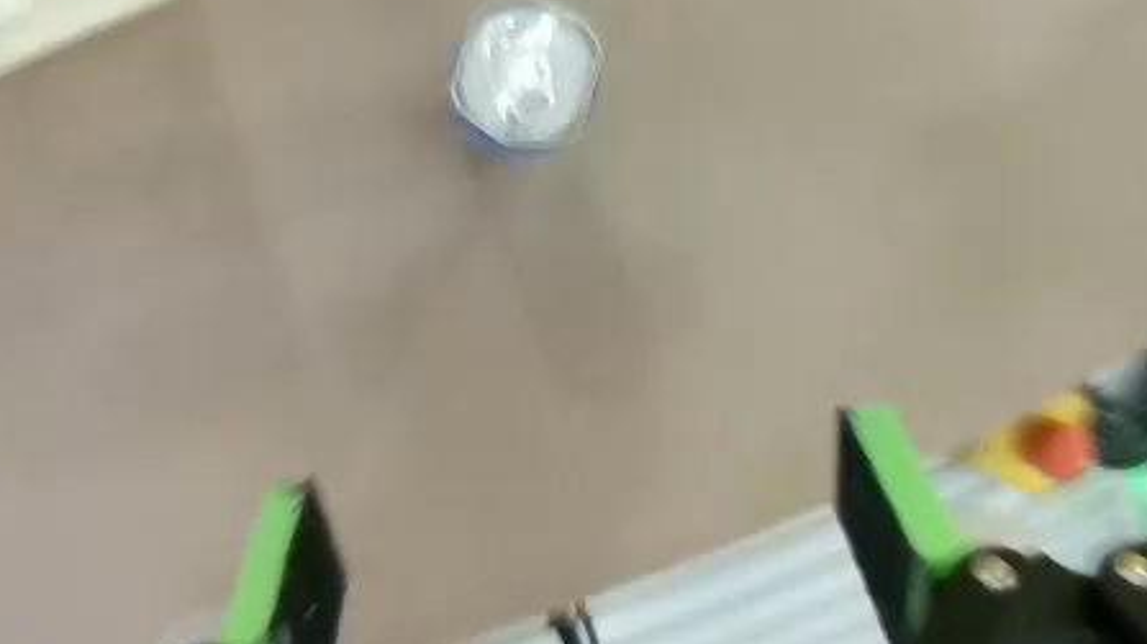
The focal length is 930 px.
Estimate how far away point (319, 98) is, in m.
0.435
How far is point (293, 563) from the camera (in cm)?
13.2
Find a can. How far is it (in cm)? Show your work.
Pixel: (529, 52)
Edge pixels: (455, 59), (595, 93)
Span in pixels = sqrt((595 - 455)^2 + (93 - 59)^2) = 144 px
Real span ≈ 4.9 cm
Depth = focal length * real span / span in pixels = 930 * 4.9 / 144 = 31.6 cm
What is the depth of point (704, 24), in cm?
45.4
